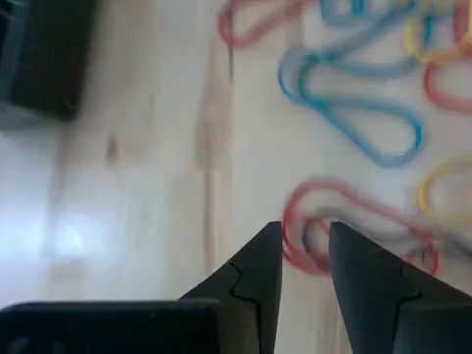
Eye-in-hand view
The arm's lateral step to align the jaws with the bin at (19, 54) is 5.9 in left.
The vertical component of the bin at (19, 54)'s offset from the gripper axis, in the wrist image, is 2.4 in up.
